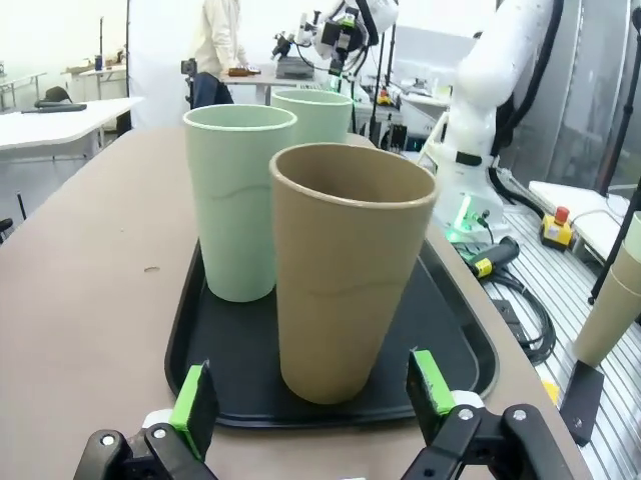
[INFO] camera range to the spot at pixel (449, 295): 0.350 m
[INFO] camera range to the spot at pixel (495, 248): 0.656 m
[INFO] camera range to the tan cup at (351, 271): 0.167 m
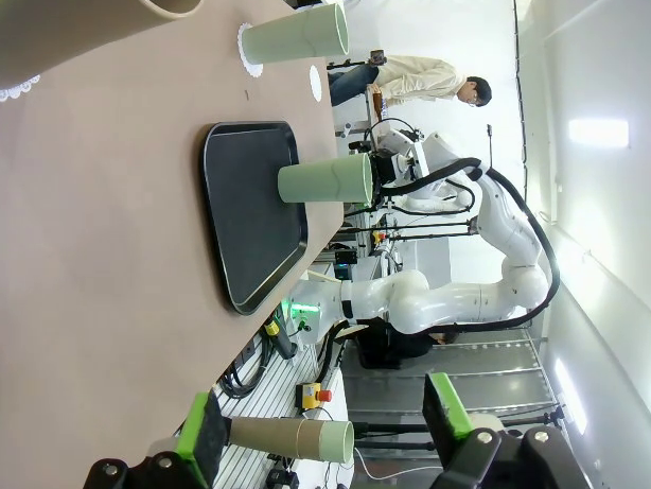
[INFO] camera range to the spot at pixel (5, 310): 0.188 m
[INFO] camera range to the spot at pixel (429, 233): 2.781 m
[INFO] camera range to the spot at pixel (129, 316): 0.313 m
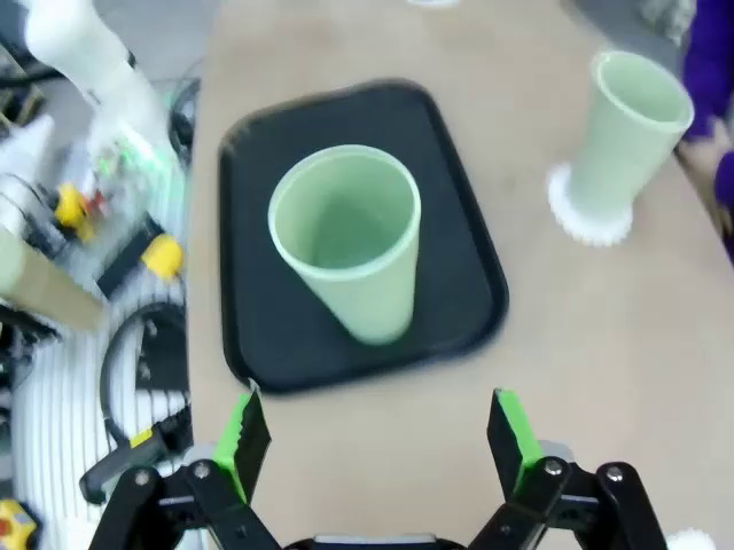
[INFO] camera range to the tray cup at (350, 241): 0.324 m
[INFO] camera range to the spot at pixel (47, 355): 0.570 m
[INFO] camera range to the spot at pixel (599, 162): 0.308 m
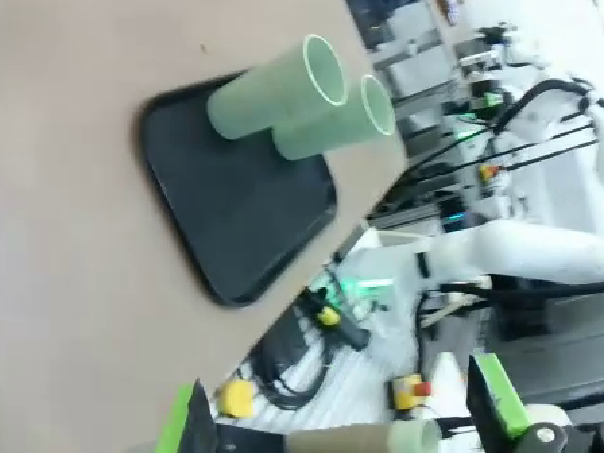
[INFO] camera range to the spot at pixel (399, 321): 1.090 m
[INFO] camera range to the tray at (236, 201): 0.600 m
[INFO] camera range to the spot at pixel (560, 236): 0.851 m
